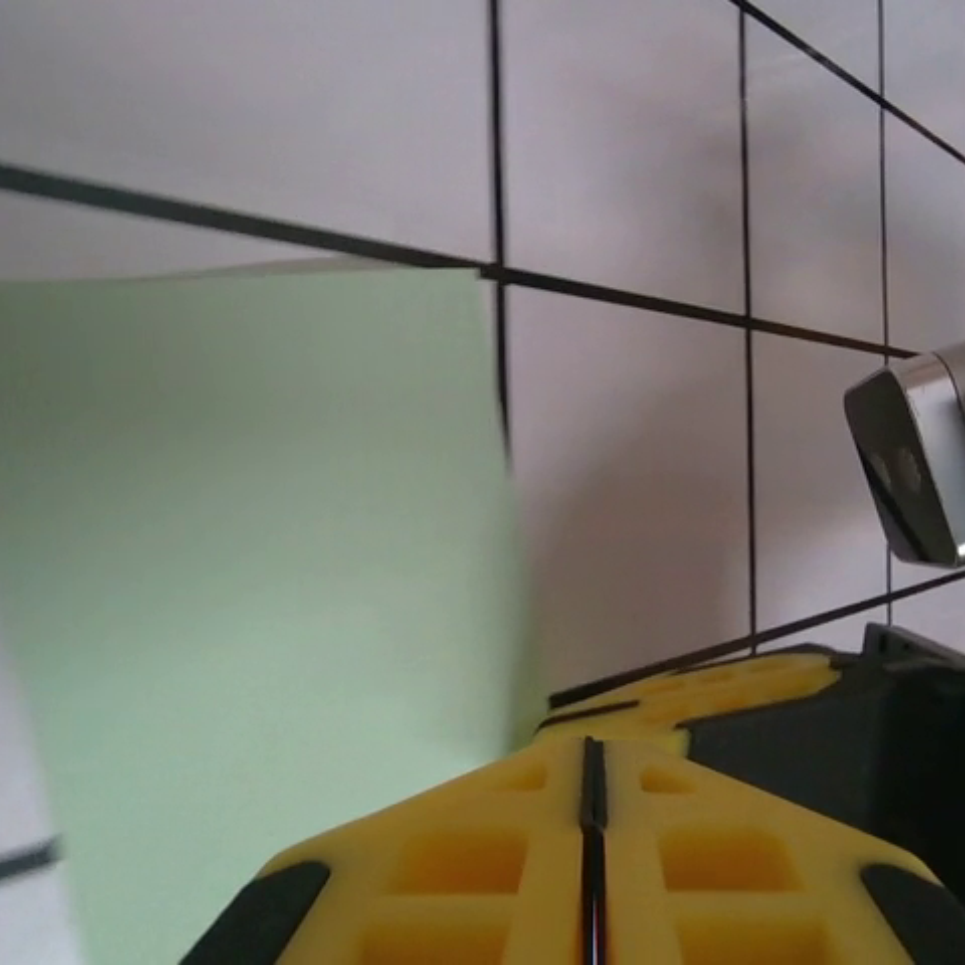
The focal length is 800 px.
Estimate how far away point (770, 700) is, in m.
0.147
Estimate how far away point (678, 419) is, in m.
0.225
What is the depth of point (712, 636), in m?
0.237
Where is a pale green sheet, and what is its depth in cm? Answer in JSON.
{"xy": [240, 493], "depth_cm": 13.8}
